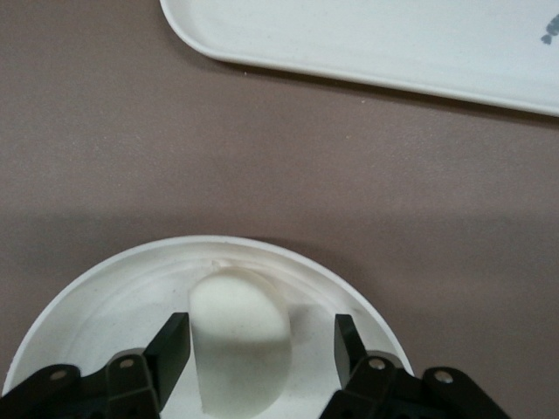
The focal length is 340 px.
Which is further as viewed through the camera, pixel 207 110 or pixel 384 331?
pixel 207 110

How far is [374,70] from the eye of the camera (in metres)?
0.17

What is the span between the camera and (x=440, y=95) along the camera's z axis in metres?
0.16

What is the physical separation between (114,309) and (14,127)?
107mm

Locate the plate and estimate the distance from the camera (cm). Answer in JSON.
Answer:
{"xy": [122, 284], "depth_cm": 16.6}

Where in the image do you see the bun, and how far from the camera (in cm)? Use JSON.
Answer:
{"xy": [239, 336], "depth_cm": 13.6}

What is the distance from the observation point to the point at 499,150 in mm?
171

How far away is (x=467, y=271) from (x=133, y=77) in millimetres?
199

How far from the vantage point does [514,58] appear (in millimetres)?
165

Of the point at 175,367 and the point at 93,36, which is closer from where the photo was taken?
the point at 175,367

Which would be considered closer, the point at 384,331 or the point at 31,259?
the point at 384,331

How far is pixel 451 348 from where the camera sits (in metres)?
0.18

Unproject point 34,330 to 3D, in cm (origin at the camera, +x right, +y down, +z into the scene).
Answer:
(-11.3, 5.3, 15.2)

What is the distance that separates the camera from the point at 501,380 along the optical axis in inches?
7.02

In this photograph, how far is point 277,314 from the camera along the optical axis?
0.454ft

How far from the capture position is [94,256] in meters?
0.18

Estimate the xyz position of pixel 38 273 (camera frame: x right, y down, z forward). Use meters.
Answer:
(-0.129, 0.032, 0.178)

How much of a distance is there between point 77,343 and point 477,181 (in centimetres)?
22.0
